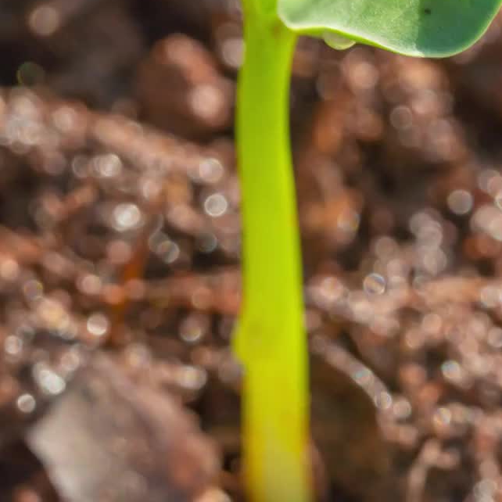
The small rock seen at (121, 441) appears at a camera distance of 96 millimetres.
